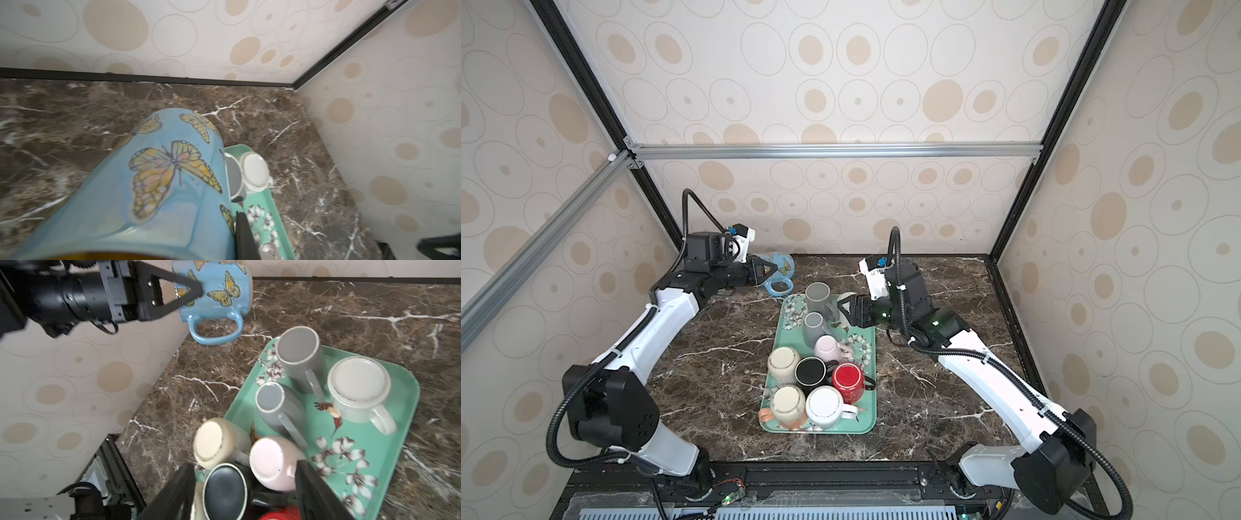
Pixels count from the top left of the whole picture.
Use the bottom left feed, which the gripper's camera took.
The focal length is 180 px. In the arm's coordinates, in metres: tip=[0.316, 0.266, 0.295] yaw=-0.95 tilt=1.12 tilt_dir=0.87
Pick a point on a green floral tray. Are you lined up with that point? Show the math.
Green floral tray: pixel (401, 403)
Where the gripper would land, going straight down: (322, 492)
Offset right in the picture: about 0.153 m
Offset up in the picture: about 0.117 m
Picture right, in the arm's axes = (cos(yaw), sin(yaw)) = (cos(-0.95), sin(-0.95)) = (0.582, -0.813)
Picture up, in the arm's axes = (-sin(yaw), cos(yaw)) = (0.813, 0.582)
Move = offset right * picture right + offset up * picture up = 0.153 * (0.582, -0.813) + 0.117 * (0.813, 0.582) = (0.184, -0.056) m
New position = tip + move = (0.316, 0.266) + (0.184, -0.056) = (0.500, 0.210) m
Length of the move = sqrt(0.184^2 + (-0.056)^2) = 0.192 m
Lined up (within 0.02 m)? 0.192 >= 0.02, so no
